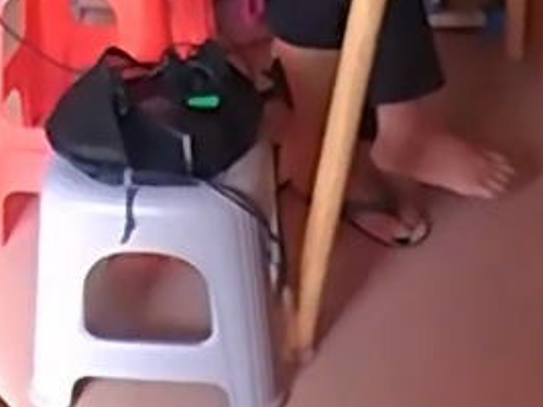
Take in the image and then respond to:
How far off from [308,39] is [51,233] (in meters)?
0.471

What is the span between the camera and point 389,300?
177.4 cm

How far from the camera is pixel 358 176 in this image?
1860 mm

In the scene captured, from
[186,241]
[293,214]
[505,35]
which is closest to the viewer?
[186,241]

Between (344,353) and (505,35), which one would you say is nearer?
(344,353)

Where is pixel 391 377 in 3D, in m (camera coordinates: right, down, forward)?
(0.165, 0.240, 1.684)

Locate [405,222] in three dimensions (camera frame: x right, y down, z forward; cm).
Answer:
(19.8, 2.8, 181.1)

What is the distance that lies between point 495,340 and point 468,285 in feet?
0.347

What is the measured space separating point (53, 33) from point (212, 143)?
50.5 centimetres

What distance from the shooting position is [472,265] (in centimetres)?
178.1

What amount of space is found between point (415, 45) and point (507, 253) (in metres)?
0.345

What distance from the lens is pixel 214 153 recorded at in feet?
4.561

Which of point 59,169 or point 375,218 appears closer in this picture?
point 59,169

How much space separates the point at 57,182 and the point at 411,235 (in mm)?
641

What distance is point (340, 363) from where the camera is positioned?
1.712m

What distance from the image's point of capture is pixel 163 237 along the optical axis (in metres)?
1.338

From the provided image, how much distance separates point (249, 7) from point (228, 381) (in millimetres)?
1062

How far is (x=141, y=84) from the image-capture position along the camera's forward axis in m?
1.430

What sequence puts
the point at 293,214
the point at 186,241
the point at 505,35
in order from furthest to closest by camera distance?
the point at 505,35 > the point at 293,214 > the point at 186,241

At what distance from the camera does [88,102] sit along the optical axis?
54.59 inches

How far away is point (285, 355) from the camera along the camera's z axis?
1.540 meters

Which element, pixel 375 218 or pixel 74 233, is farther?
pixel 375 218

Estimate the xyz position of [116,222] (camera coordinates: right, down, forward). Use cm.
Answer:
(-17.4, 2.2, 134.0)
